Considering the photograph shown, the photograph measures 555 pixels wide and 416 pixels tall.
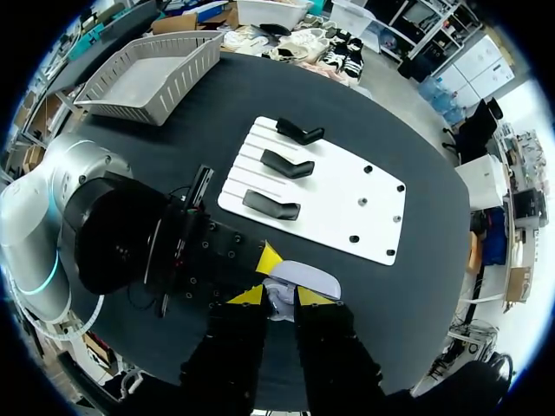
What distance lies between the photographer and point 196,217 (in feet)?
0.39

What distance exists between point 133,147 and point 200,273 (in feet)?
0.94

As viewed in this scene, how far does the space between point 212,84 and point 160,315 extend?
0.38 meters

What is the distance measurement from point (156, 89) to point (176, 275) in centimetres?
25.9

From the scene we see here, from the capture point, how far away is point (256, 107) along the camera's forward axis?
0.27 m

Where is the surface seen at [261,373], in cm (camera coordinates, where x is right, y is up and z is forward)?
(-3.2, -25.4, 21.7)

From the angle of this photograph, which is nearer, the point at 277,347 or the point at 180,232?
the point at 180,232

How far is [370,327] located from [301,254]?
19.5 cm

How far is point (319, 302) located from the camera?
93mm

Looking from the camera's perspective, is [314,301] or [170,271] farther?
[170,271]

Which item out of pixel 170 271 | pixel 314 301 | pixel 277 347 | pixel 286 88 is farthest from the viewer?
pixel 286 88

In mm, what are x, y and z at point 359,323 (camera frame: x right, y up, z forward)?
(133, -181, 253)

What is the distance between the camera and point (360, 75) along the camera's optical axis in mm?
605

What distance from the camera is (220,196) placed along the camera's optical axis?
0.24 m

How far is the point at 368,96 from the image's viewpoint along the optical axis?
1.27 m

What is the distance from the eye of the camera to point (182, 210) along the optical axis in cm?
11.8

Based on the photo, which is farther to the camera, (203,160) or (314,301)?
(203,160)

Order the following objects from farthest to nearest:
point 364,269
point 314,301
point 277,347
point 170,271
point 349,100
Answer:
1. point 349,100
2. point 364,269
3. point 277,347
4. point 170,271
5. point 314,301

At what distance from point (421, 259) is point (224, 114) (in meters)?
0.47

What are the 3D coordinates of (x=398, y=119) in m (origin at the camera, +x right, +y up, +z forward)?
(0.289, 0.243, 0.335)

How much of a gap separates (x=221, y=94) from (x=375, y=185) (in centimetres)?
32.2

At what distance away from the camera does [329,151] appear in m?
0.27

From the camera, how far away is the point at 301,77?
0.30 metres
